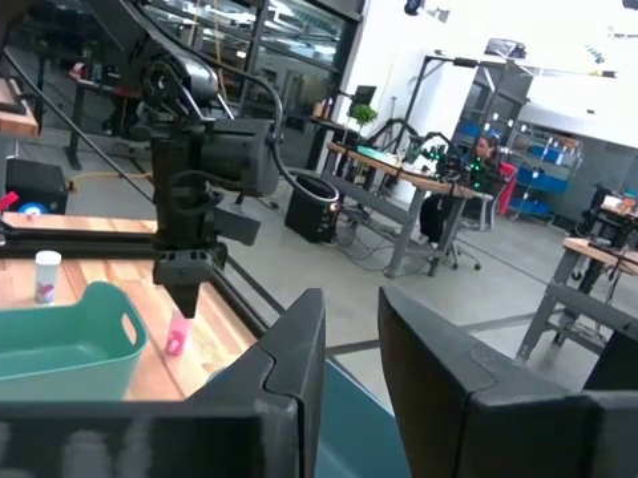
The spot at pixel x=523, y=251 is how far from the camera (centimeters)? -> 485.7
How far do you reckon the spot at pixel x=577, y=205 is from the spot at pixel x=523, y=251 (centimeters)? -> 90.5
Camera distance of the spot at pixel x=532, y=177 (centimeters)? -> 514.5
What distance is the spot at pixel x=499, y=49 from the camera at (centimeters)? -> 510.2
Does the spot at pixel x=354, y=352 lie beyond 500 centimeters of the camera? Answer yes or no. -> no
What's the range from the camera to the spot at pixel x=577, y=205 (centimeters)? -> 500.4
